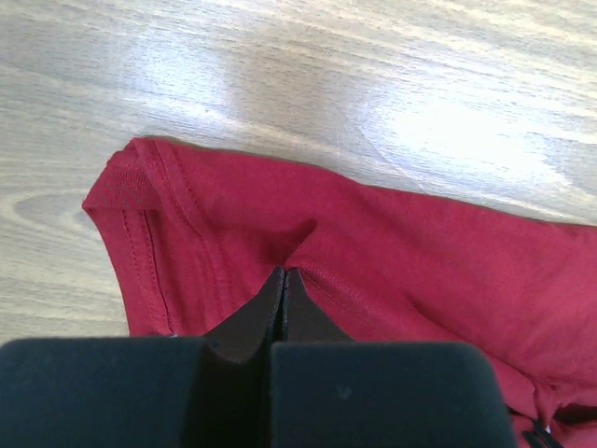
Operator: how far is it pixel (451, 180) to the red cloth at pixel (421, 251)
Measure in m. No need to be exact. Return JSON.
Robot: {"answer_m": 0.04}
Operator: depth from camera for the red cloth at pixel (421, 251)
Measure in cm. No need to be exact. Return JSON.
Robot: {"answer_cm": 19}
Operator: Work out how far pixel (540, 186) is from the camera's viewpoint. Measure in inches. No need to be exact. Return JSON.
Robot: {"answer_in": 7}
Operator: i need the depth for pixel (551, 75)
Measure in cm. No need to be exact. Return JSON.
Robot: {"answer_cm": 17}
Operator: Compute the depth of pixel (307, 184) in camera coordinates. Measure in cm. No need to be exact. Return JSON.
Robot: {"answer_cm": 17}
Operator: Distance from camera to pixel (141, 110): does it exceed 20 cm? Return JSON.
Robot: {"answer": false}
